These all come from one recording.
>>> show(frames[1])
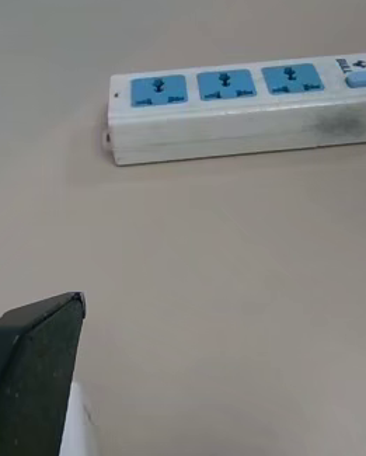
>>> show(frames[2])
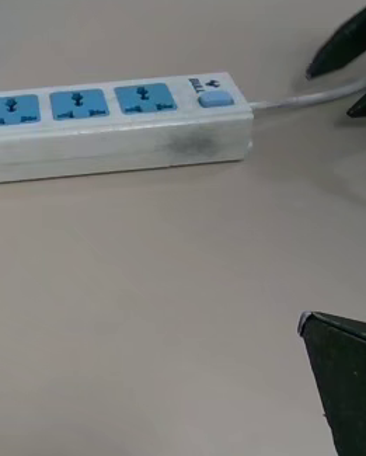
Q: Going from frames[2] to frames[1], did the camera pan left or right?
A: left
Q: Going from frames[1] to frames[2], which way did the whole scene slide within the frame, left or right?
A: left
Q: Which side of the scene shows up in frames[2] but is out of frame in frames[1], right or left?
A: right
